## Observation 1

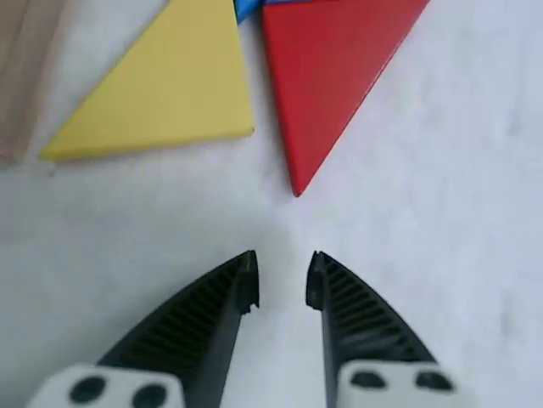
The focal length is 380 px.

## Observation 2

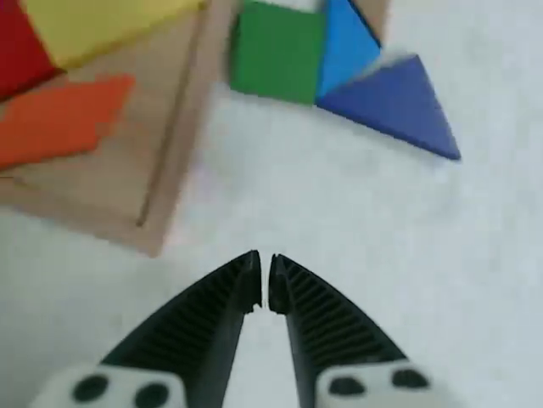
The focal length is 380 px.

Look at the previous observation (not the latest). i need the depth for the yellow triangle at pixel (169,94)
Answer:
Looks like 13.7 cm.
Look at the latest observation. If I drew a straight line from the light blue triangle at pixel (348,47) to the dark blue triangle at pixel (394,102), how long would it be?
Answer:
About 3.2 cm, straight-line.
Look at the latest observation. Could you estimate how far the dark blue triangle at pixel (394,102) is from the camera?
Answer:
17.3 cm, roughly.
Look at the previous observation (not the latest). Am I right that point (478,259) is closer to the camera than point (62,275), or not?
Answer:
No.
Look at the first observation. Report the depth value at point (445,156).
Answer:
15.9 cm, roughly.
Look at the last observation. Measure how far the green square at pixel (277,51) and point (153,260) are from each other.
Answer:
About 11.2 cm apart.
